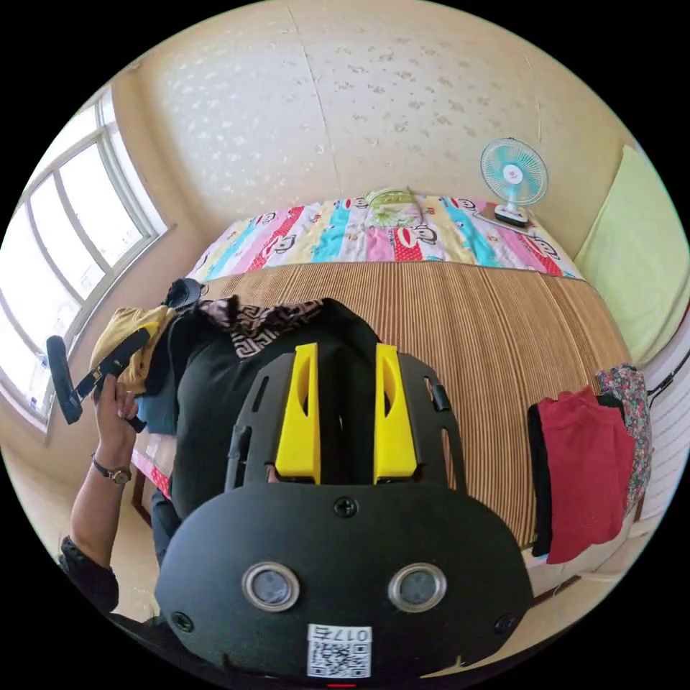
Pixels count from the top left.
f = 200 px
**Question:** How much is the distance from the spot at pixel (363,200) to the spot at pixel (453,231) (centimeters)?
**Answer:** Around 75.2 centimeters, point to point.

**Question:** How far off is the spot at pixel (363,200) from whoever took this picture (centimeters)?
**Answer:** Its depth is about 126.7 centimeters.

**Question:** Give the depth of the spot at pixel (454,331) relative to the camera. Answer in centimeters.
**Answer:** Maybe 57.4 centimeters.

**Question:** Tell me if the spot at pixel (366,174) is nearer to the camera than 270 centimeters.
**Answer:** Yes

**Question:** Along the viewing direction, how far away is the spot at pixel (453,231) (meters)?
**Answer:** Roughly 0.906 meters from the viewpoint.

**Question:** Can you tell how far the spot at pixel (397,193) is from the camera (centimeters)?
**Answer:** The spot at pixel (397,193) sits about 108.5 centimeters away.

